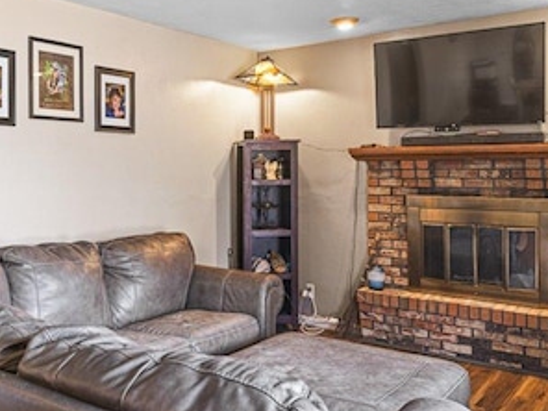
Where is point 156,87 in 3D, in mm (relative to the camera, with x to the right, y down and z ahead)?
(-828, -821, 4196)

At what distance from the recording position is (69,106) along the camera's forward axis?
139 inches

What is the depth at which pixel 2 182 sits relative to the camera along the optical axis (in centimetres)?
318

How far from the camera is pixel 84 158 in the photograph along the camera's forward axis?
3.67 metres

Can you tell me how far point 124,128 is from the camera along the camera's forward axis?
3.93 meters

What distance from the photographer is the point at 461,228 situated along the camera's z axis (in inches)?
177

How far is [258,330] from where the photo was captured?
3.66 metres

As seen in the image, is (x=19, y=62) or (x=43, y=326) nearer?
(x=43, y=326)

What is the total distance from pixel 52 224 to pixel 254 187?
180 centimetres

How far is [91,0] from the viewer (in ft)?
11.5

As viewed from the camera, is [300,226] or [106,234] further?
[300,226]

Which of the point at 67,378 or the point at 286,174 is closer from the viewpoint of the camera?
the point at 67,378

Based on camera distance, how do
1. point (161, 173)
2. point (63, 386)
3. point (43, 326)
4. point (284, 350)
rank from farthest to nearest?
point (161, 173), point (284, 350), point (43, 326), point (63, 386)

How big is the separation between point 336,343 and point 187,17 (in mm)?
2281

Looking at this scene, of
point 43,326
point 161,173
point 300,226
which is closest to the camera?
point 43,326

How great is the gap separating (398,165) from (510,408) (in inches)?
70.9

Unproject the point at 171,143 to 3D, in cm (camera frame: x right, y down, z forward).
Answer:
(-75, -45, 435)

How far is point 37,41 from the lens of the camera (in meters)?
3.32

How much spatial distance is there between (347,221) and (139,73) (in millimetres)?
2002

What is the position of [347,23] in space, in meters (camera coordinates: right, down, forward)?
(0.48, -1.23, 4.21)

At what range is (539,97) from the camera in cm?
418

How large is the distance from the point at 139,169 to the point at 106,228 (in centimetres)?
49

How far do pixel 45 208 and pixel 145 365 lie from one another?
95.1 inches
